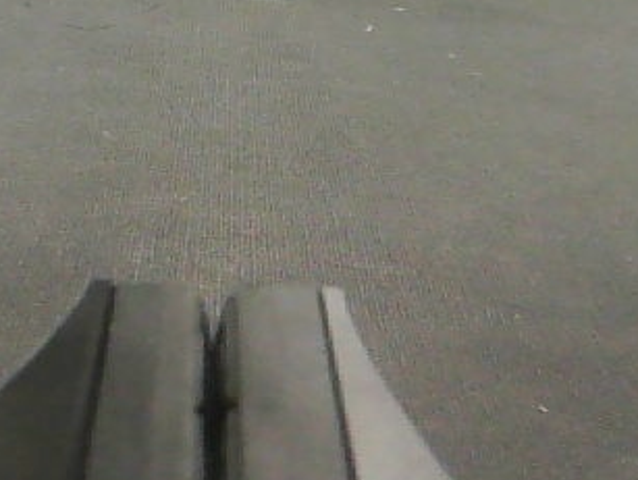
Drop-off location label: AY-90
Work out how far point (244, 354) is from the camera's viewpoint. Measure in centimeters. Answer: approximately 10.0 cm
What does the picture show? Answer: It shows a grey two-fingered gripper over a mostly bare, greyish-brown textured surface with small light specks.
Which of the two, point (427, 42) or the point near (549, 204), is further from the camera? Answer: point (427, 42)
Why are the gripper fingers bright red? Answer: They aren't red; the gripper fingers are grey.
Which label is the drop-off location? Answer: It's AY-90.
Report the point-to-point distance between point (503, 225) and the point near (549, 204). Measure in centimeters. Answer: approximately 4.1 cm
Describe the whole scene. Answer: Two grey gripper fingers reach in from the bottom of the view, close together with a narrow dark gap between them. Beyond them is a plain greyish-brown textured surface with a few tiny pale specks scattered on it. No other distinct objects are in view.
